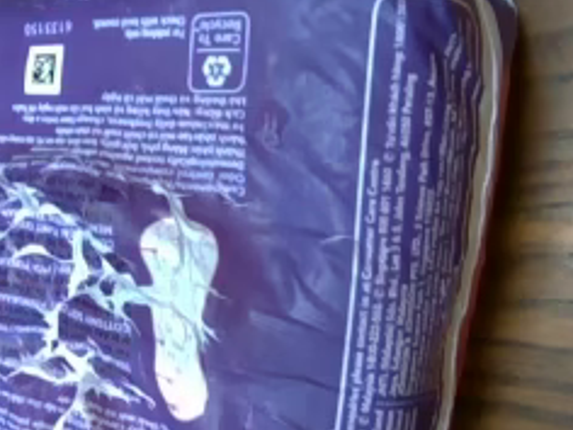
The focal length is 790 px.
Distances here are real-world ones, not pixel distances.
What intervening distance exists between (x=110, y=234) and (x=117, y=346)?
18mm

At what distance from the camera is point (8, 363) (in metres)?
0.137

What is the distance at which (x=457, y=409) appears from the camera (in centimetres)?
15.7

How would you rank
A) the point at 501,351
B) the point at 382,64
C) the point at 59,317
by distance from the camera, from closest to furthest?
1. the point at 382,64
2. the point at 59,317
3. the point at 501,351

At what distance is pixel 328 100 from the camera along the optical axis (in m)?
0.112

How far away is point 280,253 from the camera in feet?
0.375

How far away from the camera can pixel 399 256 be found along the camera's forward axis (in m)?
0.112

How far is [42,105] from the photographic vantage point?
0.132 meters

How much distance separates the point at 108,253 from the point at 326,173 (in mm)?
39

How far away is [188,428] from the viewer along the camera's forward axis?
0.120 metres

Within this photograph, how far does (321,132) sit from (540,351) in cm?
6.7

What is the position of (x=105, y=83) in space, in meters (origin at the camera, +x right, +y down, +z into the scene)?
(-0.029, -0.021, 0.127)

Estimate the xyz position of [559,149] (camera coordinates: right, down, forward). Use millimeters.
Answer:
(49, -11, 149)

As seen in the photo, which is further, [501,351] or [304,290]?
[501,351]

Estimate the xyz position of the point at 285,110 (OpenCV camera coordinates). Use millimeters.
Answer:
(-1, -15, 114)

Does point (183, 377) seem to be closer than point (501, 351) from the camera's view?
Yes

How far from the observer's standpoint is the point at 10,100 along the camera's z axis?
0.135 m

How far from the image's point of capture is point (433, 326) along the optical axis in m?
0.117

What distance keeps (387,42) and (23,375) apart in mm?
84

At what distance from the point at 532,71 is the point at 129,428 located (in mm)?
96

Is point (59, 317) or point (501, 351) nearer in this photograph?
point (59, 317)

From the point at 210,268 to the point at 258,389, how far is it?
20 mm

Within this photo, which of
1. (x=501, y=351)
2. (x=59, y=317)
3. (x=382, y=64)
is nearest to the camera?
(x=382, y=64)
